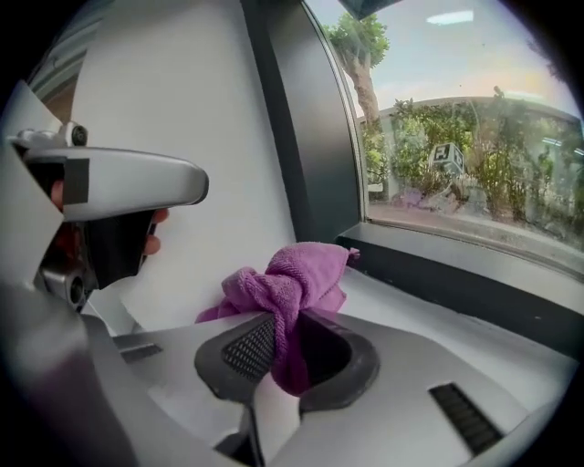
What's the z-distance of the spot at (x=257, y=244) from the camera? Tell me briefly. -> Looks like 18.0cm.
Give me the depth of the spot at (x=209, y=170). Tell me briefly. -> Somewhere near 13.1cm.
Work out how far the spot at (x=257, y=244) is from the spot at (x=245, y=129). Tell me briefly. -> It comes to 14.7cm.
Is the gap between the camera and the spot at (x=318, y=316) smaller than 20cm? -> yep
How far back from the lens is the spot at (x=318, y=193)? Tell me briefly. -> It's roughly 16.1cm from the lens.
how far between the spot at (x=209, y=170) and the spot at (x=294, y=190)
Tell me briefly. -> Straight line: 10.2cm.
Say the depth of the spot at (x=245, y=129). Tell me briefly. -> The depth is 13.8cm.
